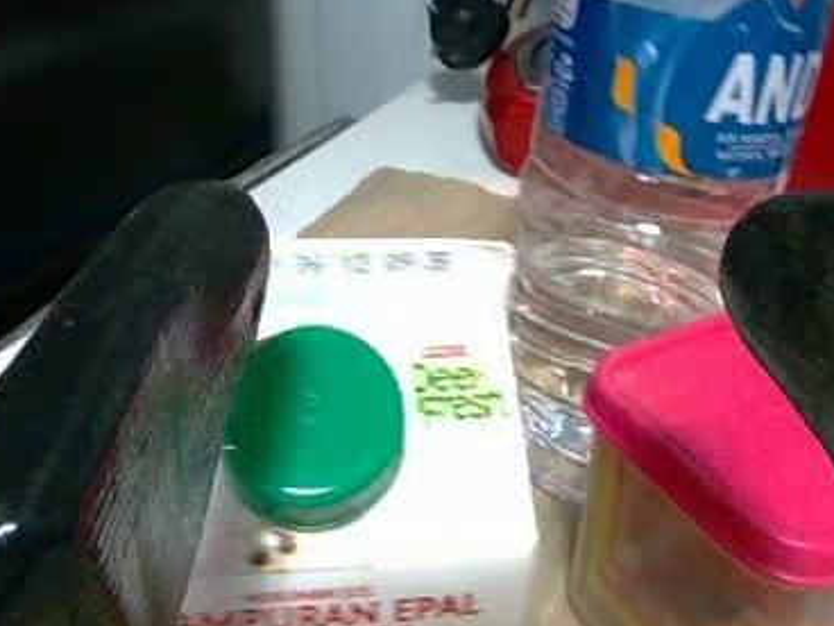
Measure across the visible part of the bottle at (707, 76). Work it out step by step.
Physical size: about 5.4 cm
Opposite edges: (549, 52), (811, 93)
Apparent size = sqrt((811 - 549)^2 + (93 - 52)^2) = 265 px
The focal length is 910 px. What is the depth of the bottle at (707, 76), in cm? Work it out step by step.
Depth = focal length * physical size / apparent size = 910 * 5.4 / 265 = 18.5 cm
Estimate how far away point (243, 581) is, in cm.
12.5
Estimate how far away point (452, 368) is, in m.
0.14
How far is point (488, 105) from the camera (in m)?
0.46
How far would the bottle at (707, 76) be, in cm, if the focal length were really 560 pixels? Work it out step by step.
Depth = focal length * physical size / apparent size = 560 * 5.4 / 265 = 11.4 cm
